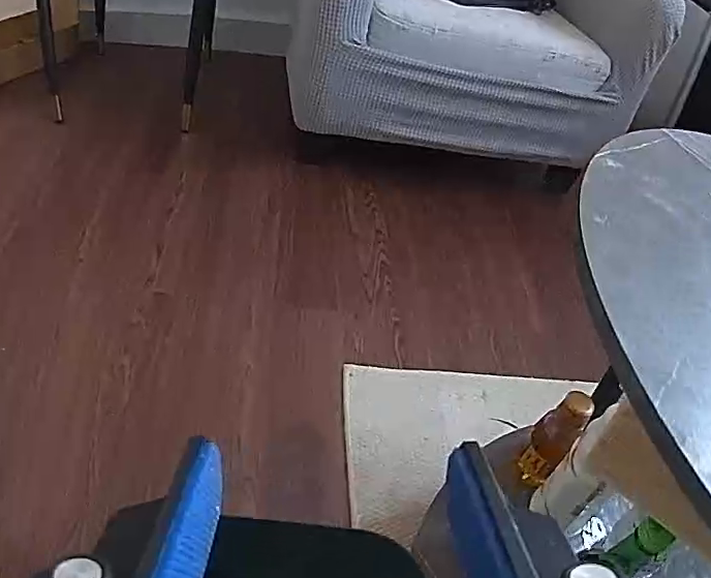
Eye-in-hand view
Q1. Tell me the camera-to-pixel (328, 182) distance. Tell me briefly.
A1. Roughly 1.25 metres.

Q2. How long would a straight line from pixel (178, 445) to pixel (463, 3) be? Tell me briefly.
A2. I get 0.96 metres.

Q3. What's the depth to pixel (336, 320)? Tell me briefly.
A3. The depth is 0.97 metres.

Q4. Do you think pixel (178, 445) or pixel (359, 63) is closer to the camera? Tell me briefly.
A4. Closer: pixel (178, 445)

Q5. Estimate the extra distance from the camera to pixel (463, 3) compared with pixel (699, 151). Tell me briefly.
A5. 0.71 metres, approximately.

